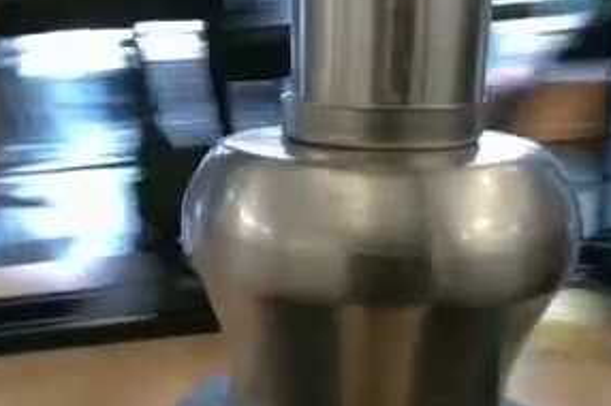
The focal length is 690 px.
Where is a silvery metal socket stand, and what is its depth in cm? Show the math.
Position in the image: (381, 219)
Edges: (206, 282), (560, 282)
Size in pixels = 560 - 206 = 354 px
Actual size ≈ 3.7 cm
Depth = focal length * actual size / size in pixels = 690 * 3.7 / 354 = 7.2 cm
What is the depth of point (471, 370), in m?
0.070
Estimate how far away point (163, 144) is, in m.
0.579
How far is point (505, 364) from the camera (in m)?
0.073
